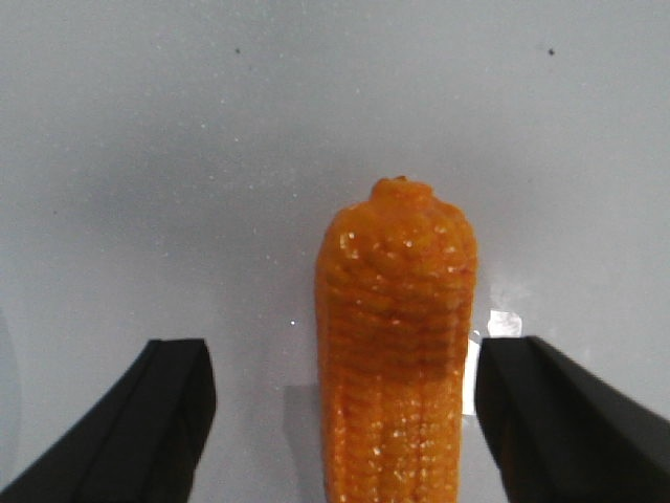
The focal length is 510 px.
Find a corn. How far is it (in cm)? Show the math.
Pixel: (396, 264)
Endpoints: (318, 340), (466, 340)
Size in the image = 466 − 318 = 148 px
Physical size ≈ 3.9 cm
Depth = focal length × physical size ÷ size in the image = 510 × 3.9 ÷ 148 = 13.4 cm
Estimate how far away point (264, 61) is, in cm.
16.7
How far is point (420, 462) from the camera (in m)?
0.14
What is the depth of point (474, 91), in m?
0.16
